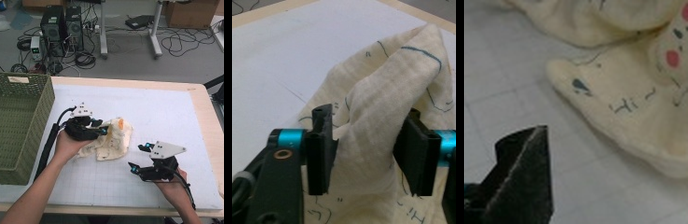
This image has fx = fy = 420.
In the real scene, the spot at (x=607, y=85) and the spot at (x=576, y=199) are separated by 7.1 centimeters, point to point.
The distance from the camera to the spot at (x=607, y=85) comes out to 22.2 centimeters.
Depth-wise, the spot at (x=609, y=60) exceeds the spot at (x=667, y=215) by 6.9 centimeters.
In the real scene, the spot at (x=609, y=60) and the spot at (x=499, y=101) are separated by 6.4 centimeters, point to point.
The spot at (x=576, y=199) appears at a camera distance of 17.4 centimeters.
